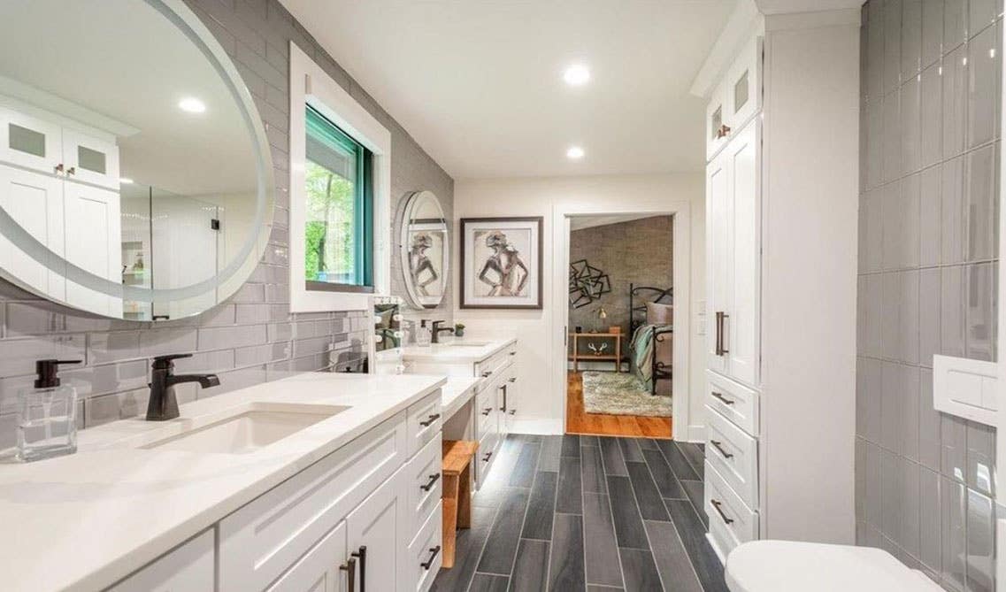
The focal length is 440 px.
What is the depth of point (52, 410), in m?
0.85
